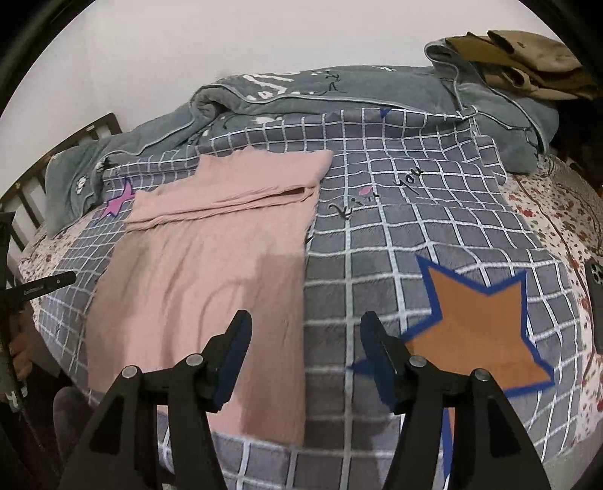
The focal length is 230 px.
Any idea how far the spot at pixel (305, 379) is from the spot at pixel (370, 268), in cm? distance from the spot at pixel (305, 379) to the spot at pixel (370, 268) is roughly 11.0 cm
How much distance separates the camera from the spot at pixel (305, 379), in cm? Looking through the camera, the spot at pixel (305, 379) is about 15.3 cm away.
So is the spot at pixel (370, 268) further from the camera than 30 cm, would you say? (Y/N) N
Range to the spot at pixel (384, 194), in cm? Looking through the camera, the spot at pixel (384, 194) is about 30.6 cm away.
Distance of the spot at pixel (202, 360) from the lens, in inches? Measured from the camera, the spot at pixel (202, 360) is 2.8 in away.
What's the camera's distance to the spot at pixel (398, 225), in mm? The distance from the camera to the spot at pixel (398, 225) is 240 mm.
